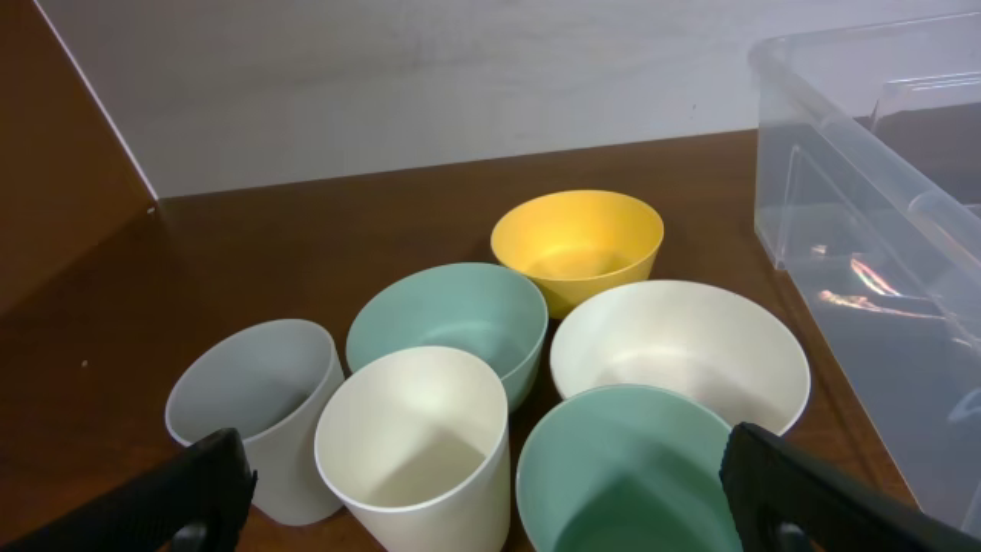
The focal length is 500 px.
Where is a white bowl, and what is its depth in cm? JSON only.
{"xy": [666, 335], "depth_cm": 29.6}
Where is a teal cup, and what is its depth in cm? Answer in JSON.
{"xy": [468, 305], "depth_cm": 34.5}
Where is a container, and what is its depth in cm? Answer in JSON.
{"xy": [869, 89], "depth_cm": 34.4}
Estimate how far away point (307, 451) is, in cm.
21.7
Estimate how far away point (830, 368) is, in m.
0.278
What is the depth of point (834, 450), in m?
0.240
